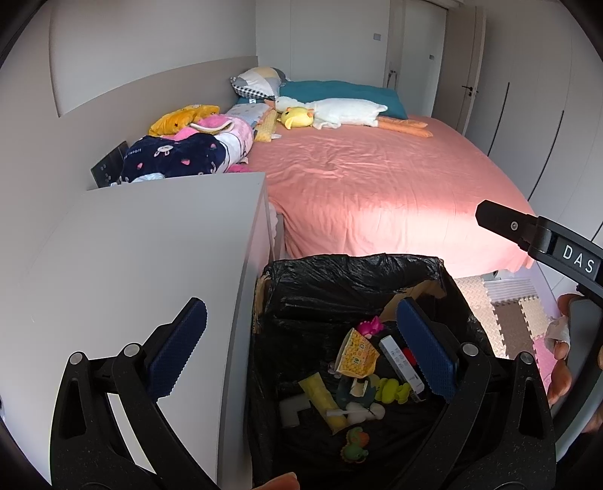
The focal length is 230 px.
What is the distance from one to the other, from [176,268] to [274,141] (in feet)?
3.423

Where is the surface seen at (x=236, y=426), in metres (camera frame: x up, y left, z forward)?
(-0.181, 0.066, 0.166)

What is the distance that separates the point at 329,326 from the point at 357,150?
93.0cm

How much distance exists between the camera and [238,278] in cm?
23.9

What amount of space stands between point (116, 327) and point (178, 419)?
0.409 ft

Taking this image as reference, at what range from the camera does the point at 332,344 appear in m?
0.452

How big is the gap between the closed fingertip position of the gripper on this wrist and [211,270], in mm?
152

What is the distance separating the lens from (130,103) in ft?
1.573

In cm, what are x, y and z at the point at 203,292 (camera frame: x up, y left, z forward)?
(-5.3, 10.5, 22.4)

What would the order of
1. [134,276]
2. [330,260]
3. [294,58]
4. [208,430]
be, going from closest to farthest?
[208,430] → [134,276] → [330,260] → [294,58]

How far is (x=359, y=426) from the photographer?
327mm

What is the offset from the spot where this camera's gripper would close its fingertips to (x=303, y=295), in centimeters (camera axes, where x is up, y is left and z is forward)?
(-5.8, -0.1, 26.0)

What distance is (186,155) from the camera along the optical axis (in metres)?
0.478

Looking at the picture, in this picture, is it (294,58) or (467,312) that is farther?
(294,58)

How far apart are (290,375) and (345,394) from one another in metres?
0.115

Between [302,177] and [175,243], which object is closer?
[175,243]

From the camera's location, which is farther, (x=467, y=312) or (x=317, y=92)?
(x=317, y=92)

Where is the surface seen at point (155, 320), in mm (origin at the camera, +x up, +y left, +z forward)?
(-81, 153, 195)

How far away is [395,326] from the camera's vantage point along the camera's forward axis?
0.486m

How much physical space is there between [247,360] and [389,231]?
72.9 cm

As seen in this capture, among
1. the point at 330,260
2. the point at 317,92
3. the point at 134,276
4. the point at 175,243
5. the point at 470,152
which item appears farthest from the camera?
the point at 317,92

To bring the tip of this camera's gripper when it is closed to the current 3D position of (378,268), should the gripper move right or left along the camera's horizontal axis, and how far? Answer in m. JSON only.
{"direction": "right", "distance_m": 0.124}

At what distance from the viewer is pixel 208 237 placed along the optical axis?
0.278m

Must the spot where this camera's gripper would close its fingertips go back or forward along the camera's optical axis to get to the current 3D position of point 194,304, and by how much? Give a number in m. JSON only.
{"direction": "back", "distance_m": 0.038}

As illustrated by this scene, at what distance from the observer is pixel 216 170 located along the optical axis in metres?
0.556

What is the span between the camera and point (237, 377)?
200 millimetres

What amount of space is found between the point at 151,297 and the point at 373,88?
206.4 cm
